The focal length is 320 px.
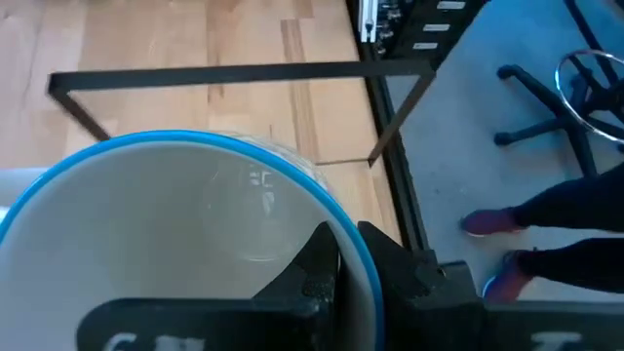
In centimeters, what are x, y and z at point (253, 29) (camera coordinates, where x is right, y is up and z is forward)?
(-8.1, 20.0, 42.0)

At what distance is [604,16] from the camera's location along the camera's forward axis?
1796 millimetres

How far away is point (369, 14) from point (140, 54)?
29.1cm

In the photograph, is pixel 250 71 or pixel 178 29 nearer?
pixel 250 71

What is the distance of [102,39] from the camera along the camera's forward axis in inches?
15.09

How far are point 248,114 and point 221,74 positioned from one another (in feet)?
0.684

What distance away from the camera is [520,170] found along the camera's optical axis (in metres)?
1.350

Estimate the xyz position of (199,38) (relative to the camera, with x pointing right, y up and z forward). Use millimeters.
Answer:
(-148, 181, 403)

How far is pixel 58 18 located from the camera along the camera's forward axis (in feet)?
1.267

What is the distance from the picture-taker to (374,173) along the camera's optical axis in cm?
36.5

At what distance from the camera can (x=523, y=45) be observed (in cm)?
165.4

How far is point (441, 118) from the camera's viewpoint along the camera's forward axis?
4.586 feet

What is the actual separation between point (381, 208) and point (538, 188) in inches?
51.80

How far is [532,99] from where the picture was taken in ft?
4.958

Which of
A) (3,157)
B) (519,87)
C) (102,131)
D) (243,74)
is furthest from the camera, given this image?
(519,87)

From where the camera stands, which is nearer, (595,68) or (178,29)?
(178,29)

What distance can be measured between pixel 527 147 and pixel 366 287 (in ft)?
5.357

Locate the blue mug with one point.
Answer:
[175, 234]
